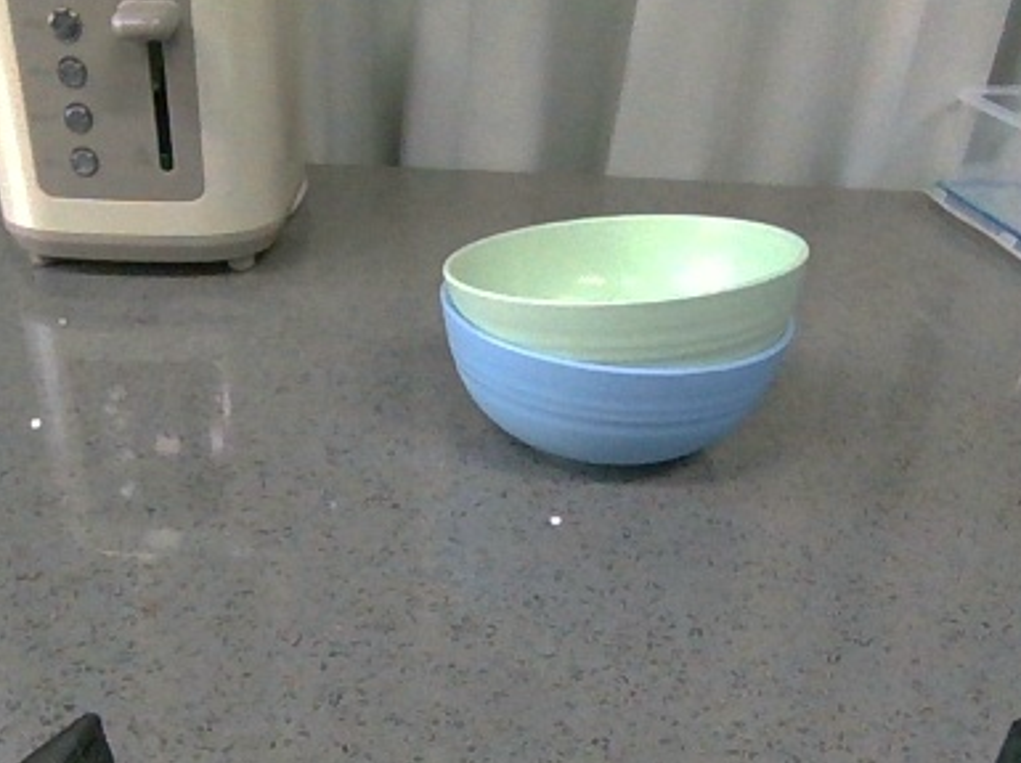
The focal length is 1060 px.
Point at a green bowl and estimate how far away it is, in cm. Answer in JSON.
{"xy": [595, 274], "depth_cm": 45.1}
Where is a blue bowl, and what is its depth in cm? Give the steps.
Position in the image: (608, 414)
Edges: (460, 371), (758, 400)
Size in pixels = sqrt((758 - 460)^2 + (400 - 371)^2) = 299 px
Actual size ≈ 10.9 cm
Distance from the camera = focal length * actual size / size in pixels = 1060 * 10.9 / 299 = 38.6 cm
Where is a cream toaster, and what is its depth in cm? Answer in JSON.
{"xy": [131, 9], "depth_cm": 48.0}
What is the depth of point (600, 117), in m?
0.792
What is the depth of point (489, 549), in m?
0.362
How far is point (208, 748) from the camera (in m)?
0.277
